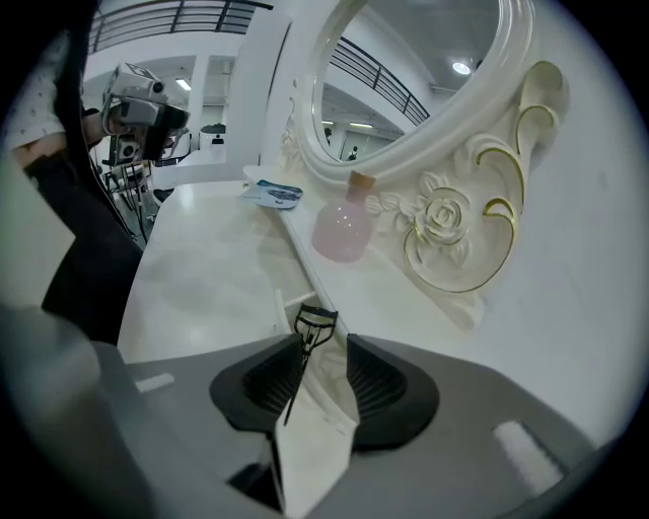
Can you tell how far the spot at pixel <196, 290> is from the camera?
(A) 1.8 inches
(B) 7.9 inches
(C) 2.9 inches
(D) 4.8 inches
(B)
Check if the spot at pixel <285, 285> is closer to camera than the spot at pixel <320, 216>.
(A) No
(B) Yes
(A)
What's the range from the camera to the spot at pixel <443, 256>?
(A) 3.2 inches
(B) 1.7 inches
(C) 5.9 inches
(D) 11.0 inches
(C)
Please determine whether the spot at pixel <222, 272> is closer to the camera than the spot at pixel <195, 300>.
(A) Yes
(B) No
(B)
Checking: how far is the spot at pixel <392, 153> from my camera right now?
(A) 6.8 inches
(B) 14.8 inches
(C) 1.4 inches
(D) 3.1 inches
(A)
